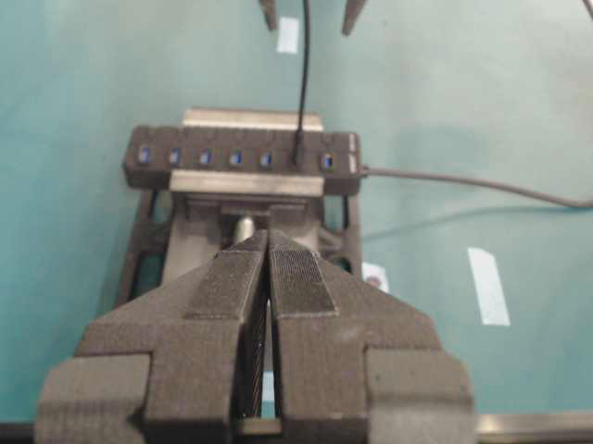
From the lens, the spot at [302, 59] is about 47 cm away.
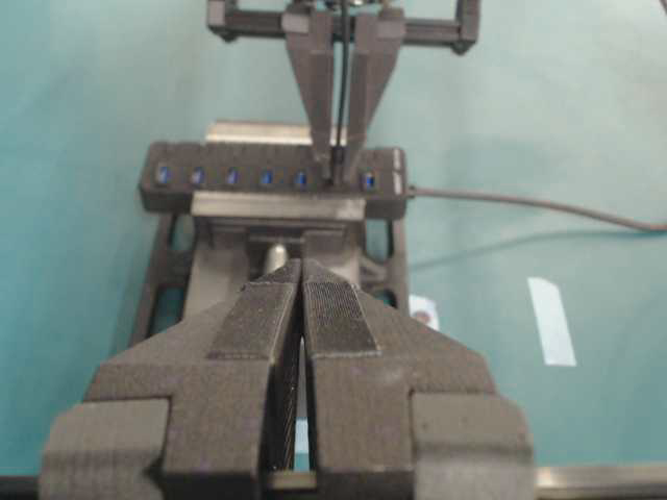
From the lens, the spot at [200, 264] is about 34 cm away.
